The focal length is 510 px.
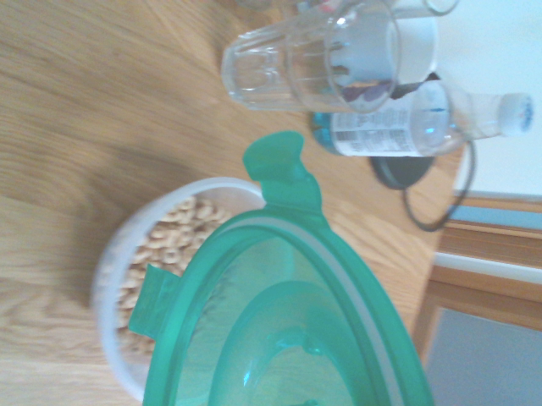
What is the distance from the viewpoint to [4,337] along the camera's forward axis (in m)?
0.338

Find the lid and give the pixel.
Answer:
(288, 320)

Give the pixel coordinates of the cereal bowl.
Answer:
[172, 240]
